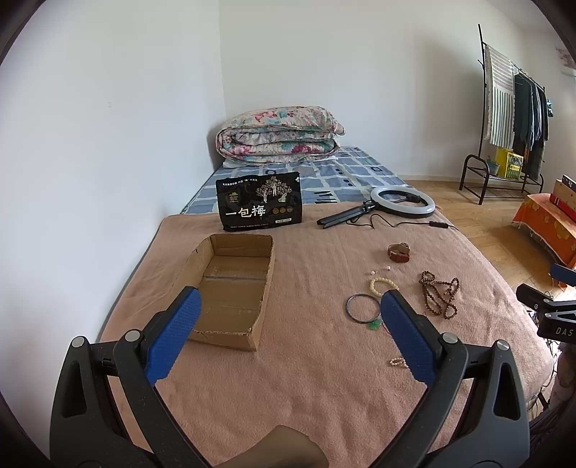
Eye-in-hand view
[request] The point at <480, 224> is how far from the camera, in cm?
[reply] approx. 114.4 cm
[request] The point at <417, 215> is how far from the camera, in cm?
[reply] approx. 64.1 cm
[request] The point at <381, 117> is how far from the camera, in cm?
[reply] approx. 155.0 cm
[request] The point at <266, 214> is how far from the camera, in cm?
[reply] approx. 62.3 cm
